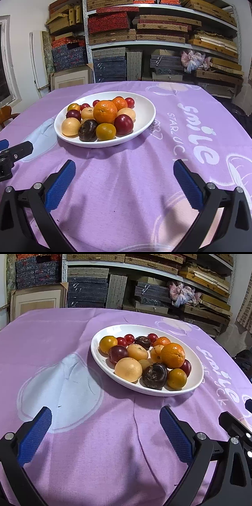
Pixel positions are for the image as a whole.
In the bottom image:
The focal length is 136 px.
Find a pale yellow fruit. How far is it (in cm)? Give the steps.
Position in the image: (128, 369)
Endpoints: (117, 362), (141, 376)
Span in pixels = √((141 − 117)² + (376 − 362)²) = 28 px
Real span ≈ 4.6 cm
Depth = focal length × real span / span in pixels = 136 × 4.6 / 28 = 22.3 cm
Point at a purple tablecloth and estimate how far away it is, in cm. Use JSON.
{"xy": [17, 362], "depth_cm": 26.9}
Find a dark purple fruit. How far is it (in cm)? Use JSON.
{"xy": [154, 375], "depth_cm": 22.2}
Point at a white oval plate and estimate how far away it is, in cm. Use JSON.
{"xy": [196, 371], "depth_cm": 25.4}
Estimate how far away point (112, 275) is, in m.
1.073
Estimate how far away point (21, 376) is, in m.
0.239
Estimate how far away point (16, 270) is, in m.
0.977
